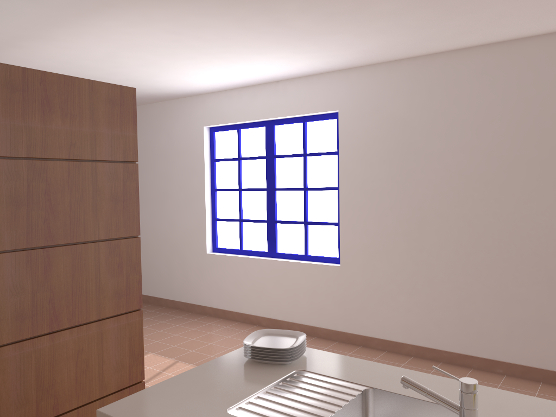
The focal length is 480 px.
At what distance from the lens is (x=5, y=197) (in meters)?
2.05

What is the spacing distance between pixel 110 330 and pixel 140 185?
3846 mm

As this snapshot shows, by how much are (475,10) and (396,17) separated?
0.47 m

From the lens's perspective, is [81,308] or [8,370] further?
[81,308]

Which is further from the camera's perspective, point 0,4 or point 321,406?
point 0,4

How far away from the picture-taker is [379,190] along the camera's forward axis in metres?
4.19

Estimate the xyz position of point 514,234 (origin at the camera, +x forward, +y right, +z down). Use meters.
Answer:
(3.58, 1.76, 0.20)

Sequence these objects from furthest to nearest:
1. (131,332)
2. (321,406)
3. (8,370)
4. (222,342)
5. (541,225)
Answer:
(222,342) > (541,225) > (131,332) > (8,370) > (321,406)

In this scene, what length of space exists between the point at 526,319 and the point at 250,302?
2.65 m

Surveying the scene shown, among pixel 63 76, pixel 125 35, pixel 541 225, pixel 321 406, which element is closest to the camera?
pixel 321 406

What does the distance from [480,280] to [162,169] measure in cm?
379

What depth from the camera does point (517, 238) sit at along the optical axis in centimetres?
357

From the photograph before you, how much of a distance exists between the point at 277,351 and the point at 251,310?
3.42m

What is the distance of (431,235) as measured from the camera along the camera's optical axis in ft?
12.9

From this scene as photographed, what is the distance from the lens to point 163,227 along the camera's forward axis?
588 cm

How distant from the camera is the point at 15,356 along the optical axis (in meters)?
2.10

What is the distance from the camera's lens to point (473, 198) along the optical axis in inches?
147

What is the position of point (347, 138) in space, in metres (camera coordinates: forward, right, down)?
(4.35, 0.63, -0.64)

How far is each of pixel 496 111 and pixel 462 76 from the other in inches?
14.9

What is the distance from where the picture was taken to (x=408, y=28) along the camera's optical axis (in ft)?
10.6

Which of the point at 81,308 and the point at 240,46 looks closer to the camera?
the point at 81,308

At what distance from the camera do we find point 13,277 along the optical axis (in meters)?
2.08

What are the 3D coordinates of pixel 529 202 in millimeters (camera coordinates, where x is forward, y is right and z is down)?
(3510, 1831, -42)
